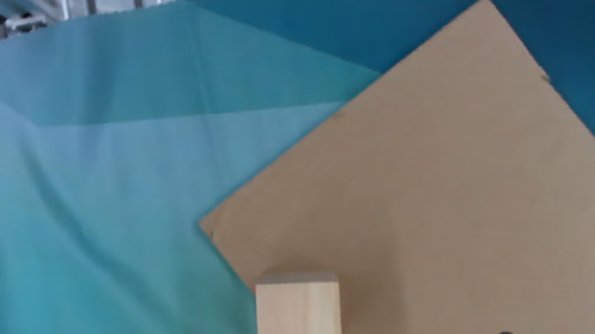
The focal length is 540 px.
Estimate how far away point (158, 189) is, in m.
0.45
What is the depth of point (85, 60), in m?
0.45
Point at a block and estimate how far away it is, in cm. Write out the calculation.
Pixel: (297, 296)
Edges: (258, 322), (340, 318)
Apparent span = sqrt((340 - 258)**2 + (322 - 318)**2) = 82 px
Actual span ~ 5.8 cm
Distance from the camera = focal length * actual span / apparent span = 540 * 5.8 / 82 = 38.2 cm
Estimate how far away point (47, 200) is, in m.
0.46
